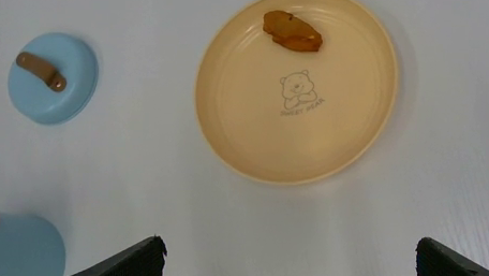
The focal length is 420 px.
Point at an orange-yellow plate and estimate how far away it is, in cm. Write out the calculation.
Pixel: (286, 116)
Edge pixels: (223, 160), (370, 11)
Span in the image = √((370 − 223)² + (160 − 11)²) = 209 px
Real span ≈ 20.2 cm
Depth = focal length × real span ÷ span in the image = 420 × 20.2 ÷ 209 = 40.6 cm
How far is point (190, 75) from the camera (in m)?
0.458
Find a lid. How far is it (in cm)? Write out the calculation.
Pixel: (53, 74)
Edge pixels: (27, 116), (78, 39)
Span in the image = √((78 − 27)² + (116 − 39)²) = 92 px
Real span ≈ 10.6 cm
Depth = focal length × real span ÷ span in the image = 420 × 10.6 ÷ 92 = 48.4 cm
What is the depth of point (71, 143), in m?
0.478
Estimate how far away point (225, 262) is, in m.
0.408
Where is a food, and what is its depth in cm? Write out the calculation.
Pixel: (289, 30)
Edge pixels: (283, 46), (298, 19)
Span in the image = √((298 − 283)² + (46 − 19)²) = 31 px
Real span ≈ 3.0 cm
Depth = focal length × real span ÷ span in the image = 420 × 3.0 ÷ 31 = 40.6 cm
